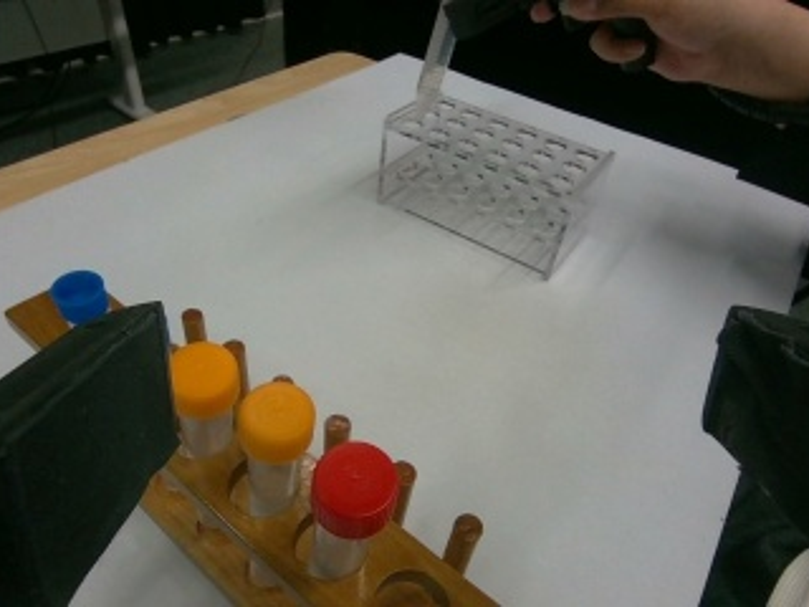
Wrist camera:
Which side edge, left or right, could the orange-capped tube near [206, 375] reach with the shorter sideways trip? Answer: left
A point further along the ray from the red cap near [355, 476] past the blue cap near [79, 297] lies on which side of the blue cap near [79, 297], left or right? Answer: left
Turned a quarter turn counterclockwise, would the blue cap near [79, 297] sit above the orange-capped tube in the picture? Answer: no
